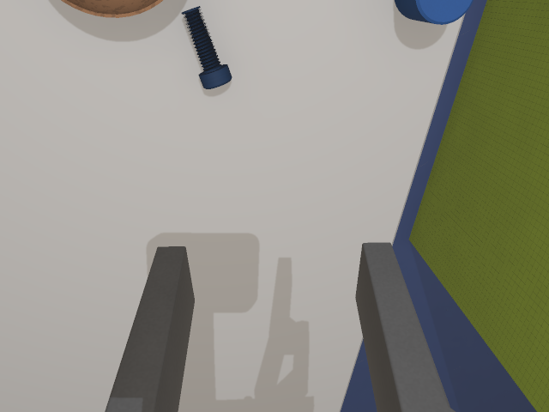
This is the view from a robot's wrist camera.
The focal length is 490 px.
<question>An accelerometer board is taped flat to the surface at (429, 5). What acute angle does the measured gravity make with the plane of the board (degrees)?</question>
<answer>90</answer>
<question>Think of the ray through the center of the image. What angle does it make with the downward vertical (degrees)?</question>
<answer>25</answer>
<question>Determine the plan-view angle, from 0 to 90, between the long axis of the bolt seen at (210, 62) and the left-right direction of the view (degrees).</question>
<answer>72</answer>
